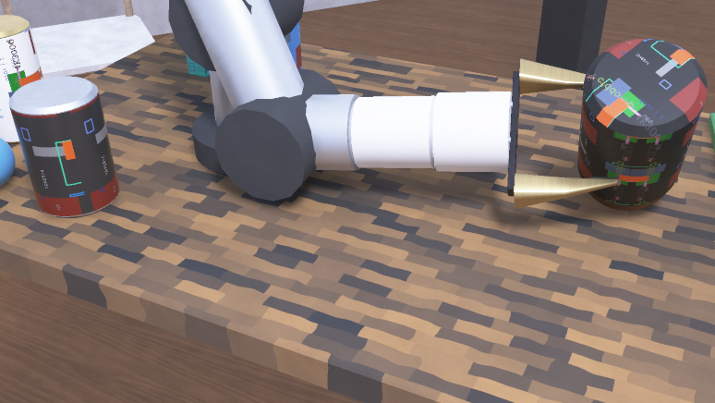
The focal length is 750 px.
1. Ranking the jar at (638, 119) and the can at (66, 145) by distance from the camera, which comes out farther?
That would be the can.
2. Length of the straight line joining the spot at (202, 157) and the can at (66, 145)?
Around 14.2 cm, point to point.
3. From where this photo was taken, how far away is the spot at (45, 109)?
Estimated at 62.1 cm.
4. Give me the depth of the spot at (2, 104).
Around 77.4 cm.
